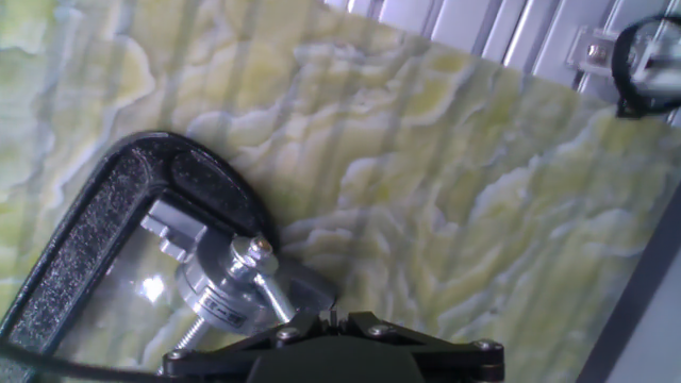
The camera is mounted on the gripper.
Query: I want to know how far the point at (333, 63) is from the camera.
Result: ~33.4 cm.
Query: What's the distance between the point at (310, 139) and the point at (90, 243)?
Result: ~17.4 cm.
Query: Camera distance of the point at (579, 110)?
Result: ~35.6 cm.
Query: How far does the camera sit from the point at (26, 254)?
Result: ~35.9 cm.
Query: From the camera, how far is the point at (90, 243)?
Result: ~34.8 cm.
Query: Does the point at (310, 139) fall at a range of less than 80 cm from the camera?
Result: Yep.
